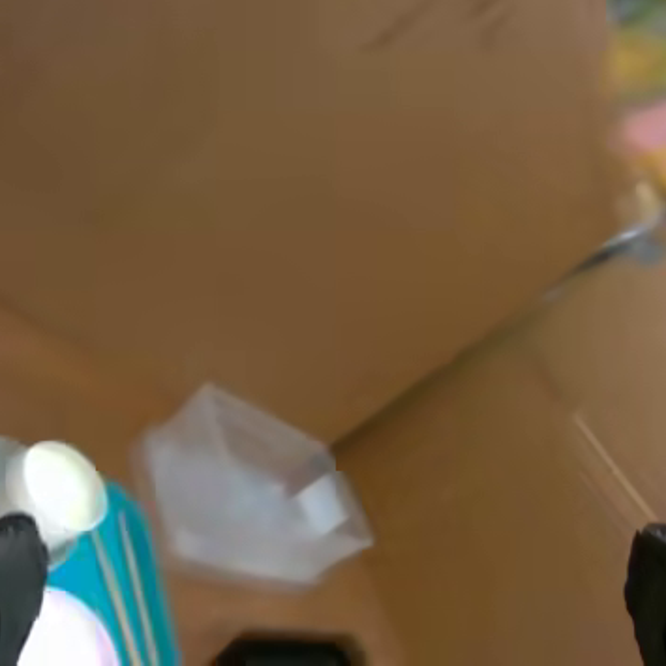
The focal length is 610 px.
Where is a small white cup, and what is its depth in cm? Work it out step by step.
Pixel: (55, 488)
Edges: (5, 477), (80, 533)
Apparent span = sqrt((80 - 5)^2 + (533 - 477)^2) = 94 px
Physical span: about 6.7 cm
Distance = focal length * physical span / apparent span = 610 * 6.7 / 94 = 43.5 cm
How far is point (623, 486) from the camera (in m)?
0.95
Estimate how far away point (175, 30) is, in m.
0.55
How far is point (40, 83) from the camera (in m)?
0.54
